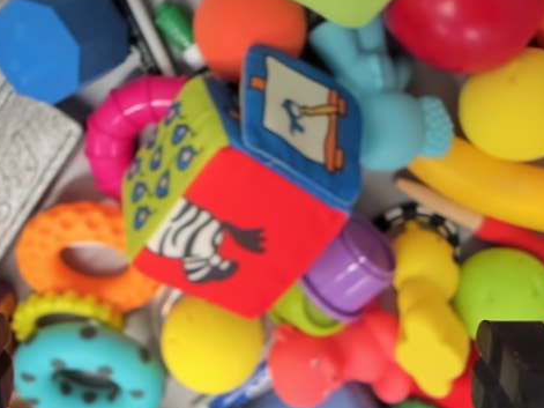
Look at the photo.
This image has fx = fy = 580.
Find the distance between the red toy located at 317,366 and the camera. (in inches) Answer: 13.9in
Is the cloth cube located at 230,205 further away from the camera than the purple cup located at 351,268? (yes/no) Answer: no
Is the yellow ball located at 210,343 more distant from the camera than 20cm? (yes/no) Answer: yes
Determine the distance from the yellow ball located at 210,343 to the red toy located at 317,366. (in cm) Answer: 6.6cm
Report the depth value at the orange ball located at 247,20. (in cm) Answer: 28.7cm
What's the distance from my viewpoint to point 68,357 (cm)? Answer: 34.5cm
